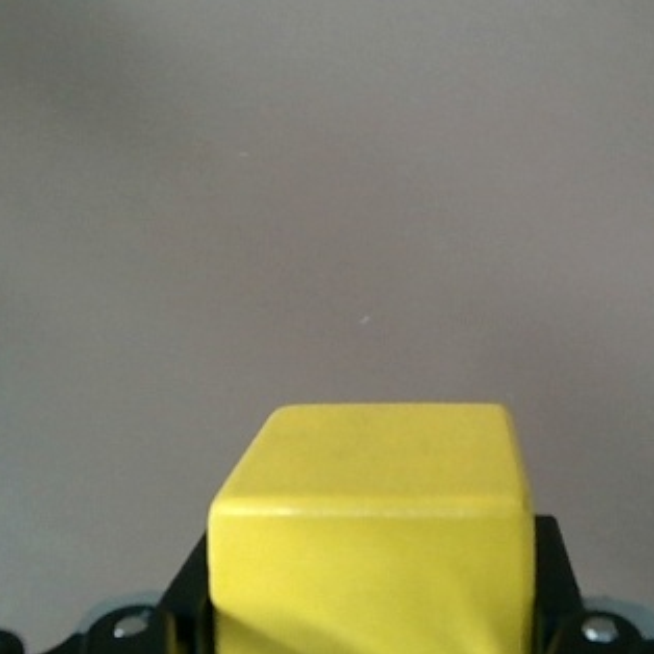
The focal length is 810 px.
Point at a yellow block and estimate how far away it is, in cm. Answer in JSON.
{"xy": [371, 523], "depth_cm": 12.0}
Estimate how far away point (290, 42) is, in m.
0.493
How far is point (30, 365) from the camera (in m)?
0.558
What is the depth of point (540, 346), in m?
0.516
